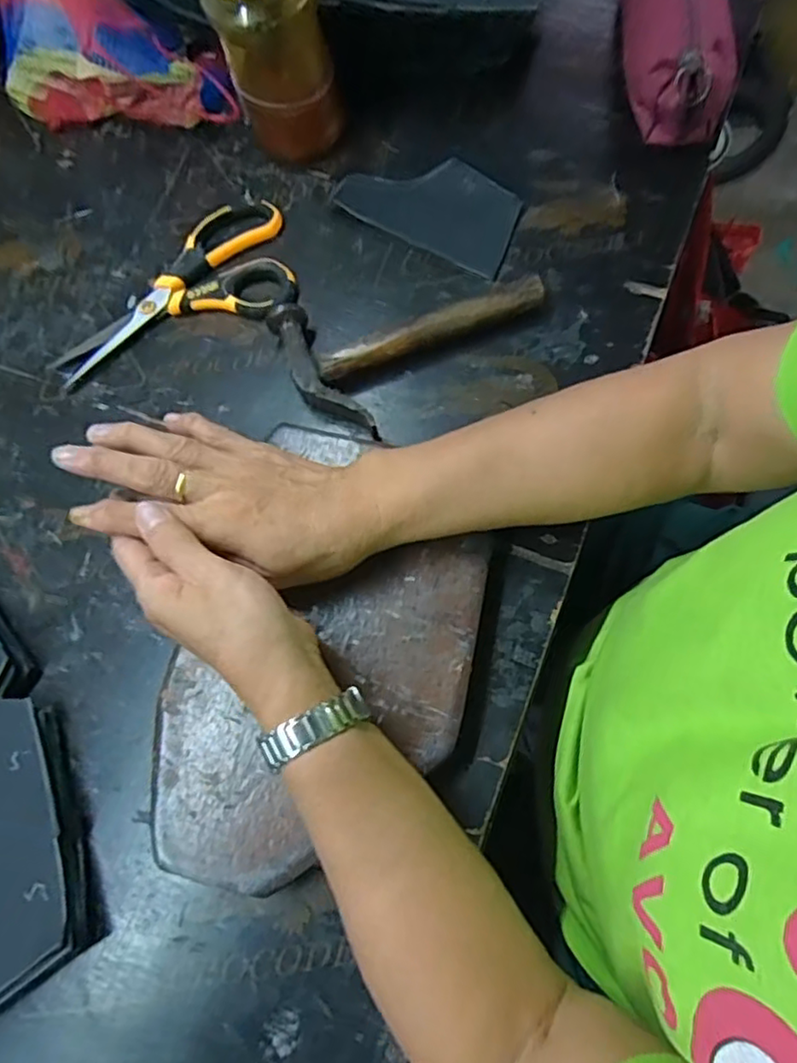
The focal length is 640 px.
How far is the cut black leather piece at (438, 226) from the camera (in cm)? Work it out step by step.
Edges: (339, 182), (504, 261)
True size ~ 14.1 cm
Size in pixels = sqrt((504 - 339)**2 + (261 - 182)**2) = 183 px
Depth = focal length * true size / size in pixels = 640 * 14.1 / 183 = 49.3 cm
